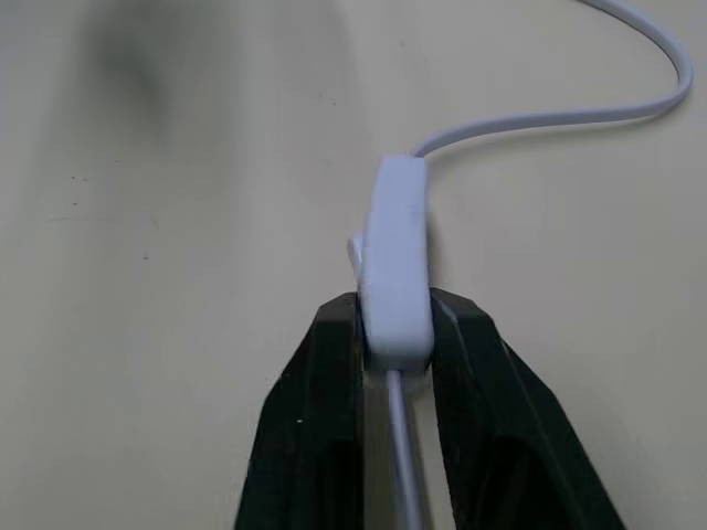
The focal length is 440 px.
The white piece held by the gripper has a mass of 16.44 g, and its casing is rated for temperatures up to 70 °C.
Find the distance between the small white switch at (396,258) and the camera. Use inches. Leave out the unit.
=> 3.7
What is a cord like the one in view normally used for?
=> It is normally used to carry electricity to a device.
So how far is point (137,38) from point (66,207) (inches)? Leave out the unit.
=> 3.7
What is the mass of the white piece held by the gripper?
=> 16.44 g
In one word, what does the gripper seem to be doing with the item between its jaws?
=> Grasping
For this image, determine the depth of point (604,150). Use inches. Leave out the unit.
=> 5.9
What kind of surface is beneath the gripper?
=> It is a plain, pale surface with a few small dark specks.
